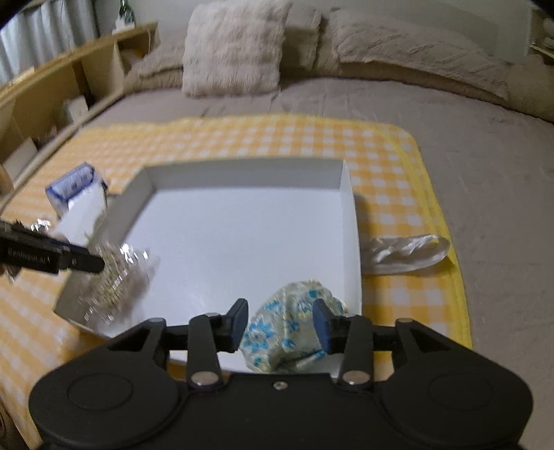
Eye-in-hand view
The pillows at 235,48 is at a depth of 595 millimeters.
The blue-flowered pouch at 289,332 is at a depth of 185 millimeters.
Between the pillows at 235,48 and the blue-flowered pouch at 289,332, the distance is 768 millimeters.
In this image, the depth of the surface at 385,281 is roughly 259 millimeters.
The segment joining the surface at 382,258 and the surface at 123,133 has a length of 723 millimeters.
